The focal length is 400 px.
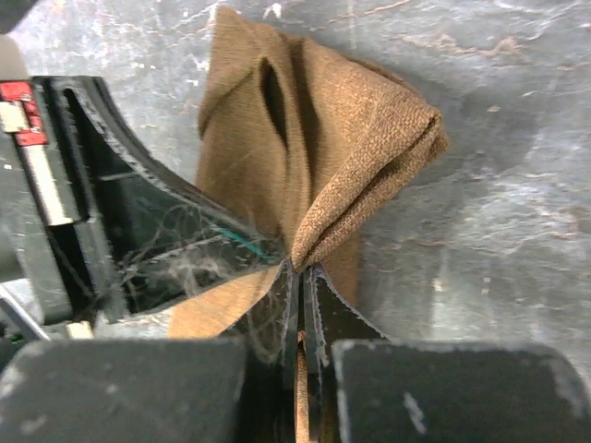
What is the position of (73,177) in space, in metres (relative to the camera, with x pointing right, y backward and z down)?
(-0.080, -0.145, -0.016)

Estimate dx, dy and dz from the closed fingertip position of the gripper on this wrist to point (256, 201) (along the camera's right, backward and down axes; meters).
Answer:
(-0.024, -0.067, -0.028)

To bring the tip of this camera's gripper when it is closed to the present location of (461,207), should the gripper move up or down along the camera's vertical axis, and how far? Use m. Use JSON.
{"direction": "up", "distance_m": 0.023}

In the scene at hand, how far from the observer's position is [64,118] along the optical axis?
0.141m

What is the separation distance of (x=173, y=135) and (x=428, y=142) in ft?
0.642

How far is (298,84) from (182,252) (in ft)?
0.311

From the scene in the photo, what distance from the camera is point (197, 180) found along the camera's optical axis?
0.779 feet

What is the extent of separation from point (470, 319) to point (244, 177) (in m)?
0.132

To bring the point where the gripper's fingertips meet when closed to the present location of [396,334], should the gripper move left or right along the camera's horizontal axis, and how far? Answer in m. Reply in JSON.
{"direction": "right", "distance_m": 0.044}

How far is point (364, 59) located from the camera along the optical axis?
17.9cm

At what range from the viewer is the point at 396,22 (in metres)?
0.169

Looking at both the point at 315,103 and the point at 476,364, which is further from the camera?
the point at 315,103

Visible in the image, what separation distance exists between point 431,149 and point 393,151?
19 mm

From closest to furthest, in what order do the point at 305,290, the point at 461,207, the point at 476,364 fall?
the point at 476,364
the point at 305,290
the point at 461,207

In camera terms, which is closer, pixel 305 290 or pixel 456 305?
pixel 305 290

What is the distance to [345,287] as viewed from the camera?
190 mm

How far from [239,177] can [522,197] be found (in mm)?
138

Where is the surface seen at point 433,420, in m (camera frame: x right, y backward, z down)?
(0.011, -0.030, 0.015)

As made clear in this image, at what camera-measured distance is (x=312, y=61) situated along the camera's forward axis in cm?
18.0

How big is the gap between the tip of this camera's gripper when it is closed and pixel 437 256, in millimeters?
61

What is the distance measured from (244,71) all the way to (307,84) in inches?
1.60

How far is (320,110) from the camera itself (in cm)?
17.7

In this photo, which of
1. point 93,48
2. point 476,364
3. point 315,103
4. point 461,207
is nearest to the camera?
point 476,364

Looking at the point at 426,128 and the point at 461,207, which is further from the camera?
the point at 461,207

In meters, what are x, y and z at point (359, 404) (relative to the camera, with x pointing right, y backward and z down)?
(0.005, -0.031, 0.014)

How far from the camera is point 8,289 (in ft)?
1.640

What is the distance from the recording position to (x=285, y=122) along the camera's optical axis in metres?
0.197
